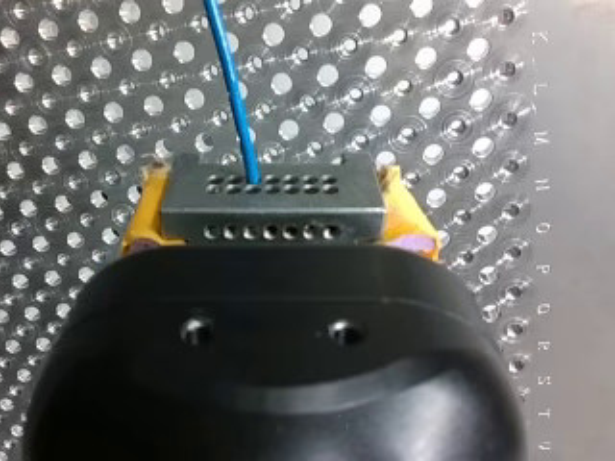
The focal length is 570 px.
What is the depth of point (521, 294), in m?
0.266
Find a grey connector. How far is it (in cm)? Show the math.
Location: (273, 196)
Edge pixels: (162, 199), (381, 199)
Apparent size = 381 − 162 = 219 px
Physical size ≈ 4.7 cm
Distance = focal length × physical size ÷ apparent size = 570 × 4.7 ÷ 219 = 12.2 cm
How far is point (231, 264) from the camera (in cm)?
8.7
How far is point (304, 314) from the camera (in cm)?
7.7
